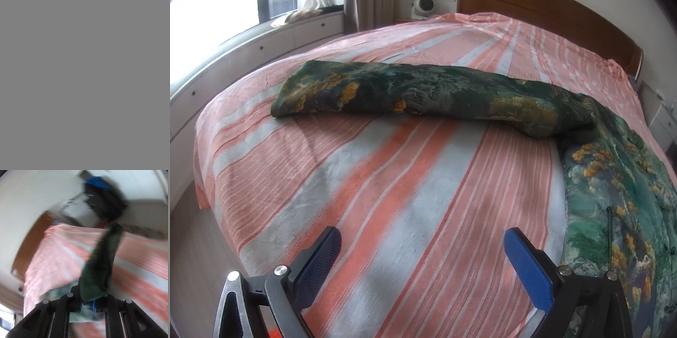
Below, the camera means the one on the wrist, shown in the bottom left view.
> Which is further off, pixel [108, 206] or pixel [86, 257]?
Pixel [108, 206].
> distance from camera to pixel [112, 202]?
118 centimeters.
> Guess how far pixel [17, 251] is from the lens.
138 centimeters.
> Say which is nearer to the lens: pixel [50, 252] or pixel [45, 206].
Pixel [50, 252].
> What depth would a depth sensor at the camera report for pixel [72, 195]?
164 centimeters.
